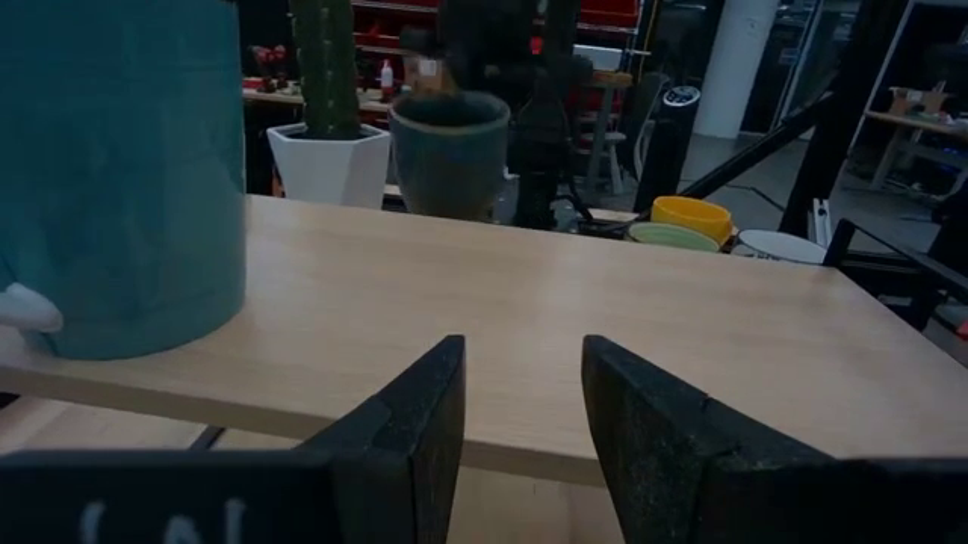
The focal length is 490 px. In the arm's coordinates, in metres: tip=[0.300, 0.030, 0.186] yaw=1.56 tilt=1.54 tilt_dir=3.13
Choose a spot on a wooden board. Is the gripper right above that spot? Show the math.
Wooden board: pixel (374, 280)
Going straight down, the gripper lands at: (509, 521)
Gap right in the picture ≈ -0.063 m
Gap up in the picture ≈ 0.125 m
Picture right, in the arm's axes = (cos(yaw), sin(yaw)) = (cos(1.56), sin(1.56)) = (0.011, 1.000)
Picture up, in the arm's axes = (-sin(yaw), cos(yaw)) = (-1.000, 0.011)
Move = gap right × picture right + gap up × picture up = -0.063 × (0.011, 1.000) + 0.125 × (-1.000, 0.011) = (-0.126, -0.062) m
Target = tip + move = (0.300, 0.030) + (-0.126, -0.062) = (0.174, -0.032) m
Distance to move = √((-0.126)² + (-0.062)²) = 0.140 m
Lined up (within 0.02 m)? 0.140 ≥ 0.02, so no
